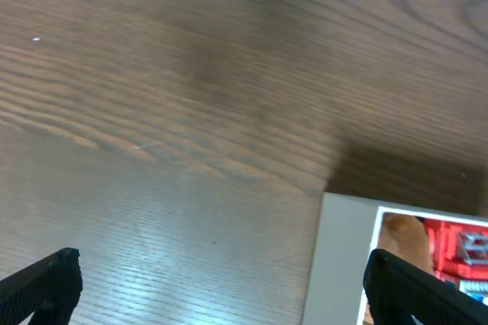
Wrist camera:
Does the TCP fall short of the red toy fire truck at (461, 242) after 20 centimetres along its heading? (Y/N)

N

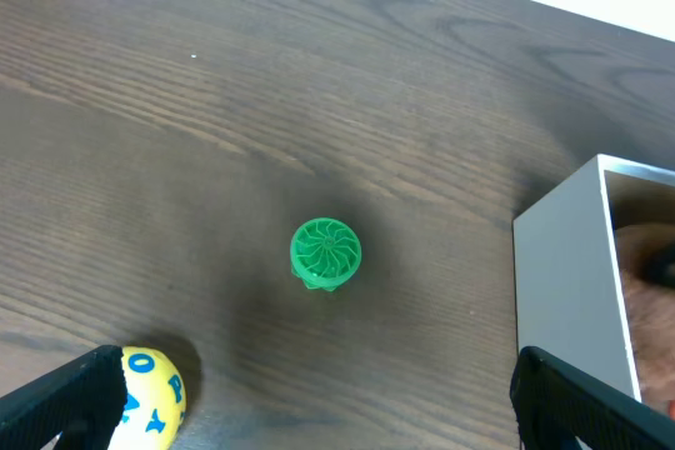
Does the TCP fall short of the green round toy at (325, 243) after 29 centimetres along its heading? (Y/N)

N

